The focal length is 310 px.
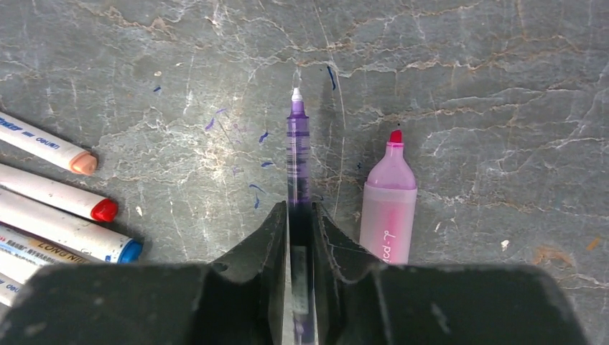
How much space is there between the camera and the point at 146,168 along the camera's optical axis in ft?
0.539

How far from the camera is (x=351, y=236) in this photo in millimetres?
158

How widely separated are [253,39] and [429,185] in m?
0.107

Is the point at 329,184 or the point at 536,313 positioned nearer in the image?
the point at 536,313

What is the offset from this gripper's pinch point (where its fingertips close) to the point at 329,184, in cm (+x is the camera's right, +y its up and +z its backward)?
(1.5, 1.1, -0.4)

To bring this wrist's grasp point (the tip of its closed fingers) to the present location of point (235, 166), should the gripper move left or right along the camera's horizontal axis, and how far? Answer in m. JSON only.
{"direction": "left", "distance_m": 0.033}

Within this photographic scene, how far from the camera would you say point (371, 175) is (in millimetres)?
141

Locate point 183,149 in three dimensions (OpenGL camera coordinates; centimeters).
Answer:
(-6.1, 1.2, -15.9)

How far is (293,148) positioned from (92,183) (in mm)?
119

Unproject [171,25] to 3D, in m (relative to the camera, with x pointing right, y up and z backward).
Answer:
(-0.062, 0.070, -0.145)

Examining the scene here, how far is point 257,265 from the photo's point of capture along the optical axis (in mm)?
77

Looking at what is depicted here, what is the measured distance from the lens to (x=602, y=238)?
14.3cm

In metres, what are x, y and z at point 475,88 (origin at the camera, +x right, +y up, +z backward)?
(0.076, 0.037, -0.135)

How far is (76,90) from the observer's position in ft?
0.521

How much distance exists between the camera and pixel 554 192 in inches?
5.55

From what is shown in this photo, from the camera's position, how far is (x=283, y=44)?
0.141 metres

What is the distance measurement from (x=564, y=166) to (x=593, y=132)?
0.057ft

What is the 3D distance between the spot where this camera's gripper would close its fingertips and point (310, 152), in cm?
2.7

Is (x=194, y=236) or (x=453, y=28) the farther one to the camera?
(x=194, y=236)

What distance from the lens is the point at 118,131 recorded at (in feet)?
0.529

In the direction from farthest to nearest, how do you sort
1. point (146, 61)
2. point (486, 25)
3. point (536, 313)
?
point (146, 61) → point (486, 25) → point (536, 313)

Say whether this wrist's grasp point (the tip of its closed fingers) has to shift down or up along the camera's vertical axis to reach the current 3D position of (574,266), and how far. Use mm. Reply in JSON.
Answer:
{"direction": "down", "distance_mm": 28}

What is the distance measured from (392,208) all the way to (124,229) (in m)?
0.146

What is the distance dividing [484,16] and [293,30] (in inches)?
3.18

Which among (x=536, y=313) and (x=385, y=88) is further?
(x=385, y=88)

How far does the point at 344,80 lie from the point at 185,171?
9.2cm

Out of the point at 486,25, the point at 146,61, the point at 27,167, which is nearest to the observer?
the point at 486,25
